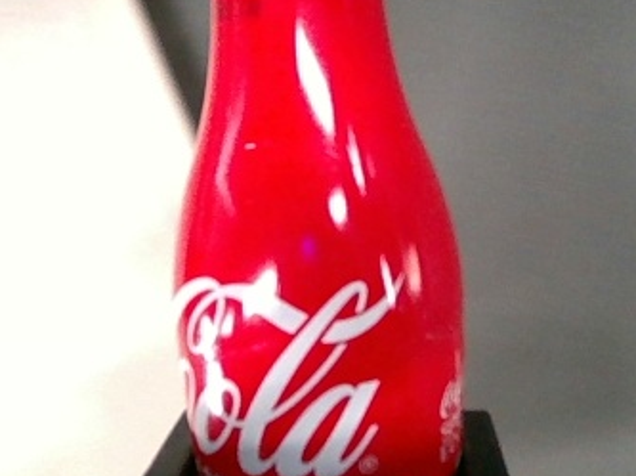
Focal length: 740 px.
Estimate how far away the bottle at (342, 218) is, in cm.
12.8
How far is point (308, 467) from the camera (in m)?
0.12
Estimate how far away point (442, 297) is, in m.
0.13
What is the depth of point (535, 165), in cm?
24.1
